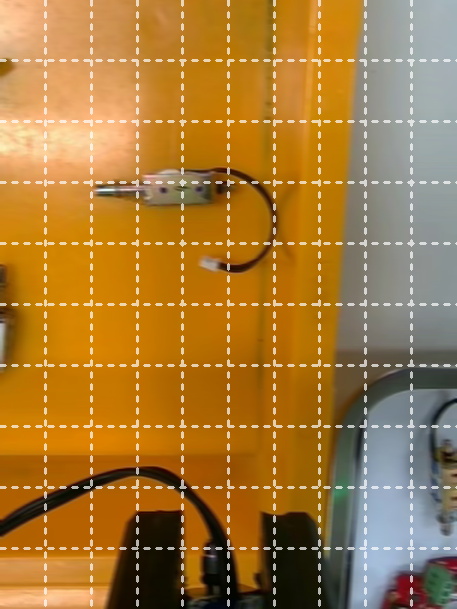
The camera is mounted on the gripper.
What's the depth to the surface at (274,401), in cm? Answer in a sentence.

The camera is 22.3 cm from the surface at (274,401).

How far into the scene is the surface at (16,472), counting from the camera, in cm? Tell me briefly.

Maybe 25.7 cm.

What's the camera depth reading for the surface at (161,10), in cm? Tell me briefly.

20.5 cm.

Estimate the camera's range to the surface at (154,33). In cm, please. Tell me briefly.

About 20.8 cm.

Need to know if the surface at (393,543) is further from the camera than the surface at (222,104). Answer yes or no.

yes

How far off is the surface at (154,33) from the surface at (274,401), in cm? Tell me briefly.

Somewhere around 17.0 cm.

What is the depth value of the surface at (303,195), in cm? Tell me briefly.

16.4 cm, roughly.

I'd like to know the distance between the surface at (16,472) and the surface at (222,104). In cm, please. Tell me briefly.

Roughly 21.1 cm in a straight line.

